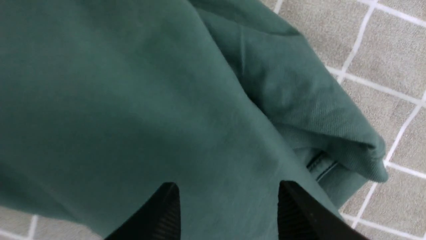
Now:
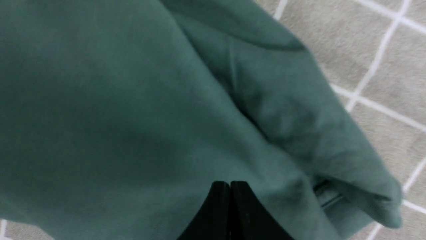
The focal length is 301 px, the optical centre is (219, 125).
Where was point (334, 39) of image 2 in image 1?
[323, 25]
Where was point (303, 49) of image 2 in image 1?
[298, 34]
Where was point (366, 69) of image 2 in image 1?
[350, 49]
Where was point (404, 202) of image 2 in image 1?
[390, 164]
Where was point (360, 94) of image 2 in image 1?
[346, 71]
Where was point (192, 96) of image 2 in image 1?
[209, 77]
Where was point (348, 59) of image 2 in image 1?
[335, 42]
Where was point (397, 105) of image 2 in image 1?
[378, 78]
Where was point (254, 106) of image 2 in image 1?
[261, 82]
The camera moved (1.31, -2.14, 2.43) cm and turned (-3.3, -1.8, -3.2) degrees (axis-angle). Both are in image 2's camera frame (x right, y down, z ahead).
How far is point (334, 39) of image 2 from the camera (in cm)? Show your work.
In image 1: (323, 25)
Lens distortion: small
Corrected for the turn = (323, 25) rotated by (3.3, 1.8, 3.2) degrees = (342, 11)
Disparity in y = 11 - 39 = -28 px
Pixels from centre = 11 - 125 = -114 px
Depth = (focal length * move down - pixels from centre * move ahead) / disparity = (301 * (-2.14) - (-114) * 2.43) / (-28) = (-644.14 - (-277.02)) / (-28) = -367.12 / (-28) = 13.1 cm
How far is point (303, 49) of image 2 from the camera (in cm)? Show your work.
In image 1: (298, 34)
Lens distortion: small
Corrected for the turn = (298, 34) rotated by (3.3, 1.8, 3.2) degrees = (315, 19)
Disparity in y = 19 - 49 = -30 px
Pixels from centre = 19 - 125 = -106 px
Depth = (focal length * move down - pixels from centre * move ahead) / disparity = (301 * (-2.14) - (-106) * 2.43) / (-30) = (-644.14 - (-257.58)) / (-30) = -386.56 / (-30) = 12.9 cm
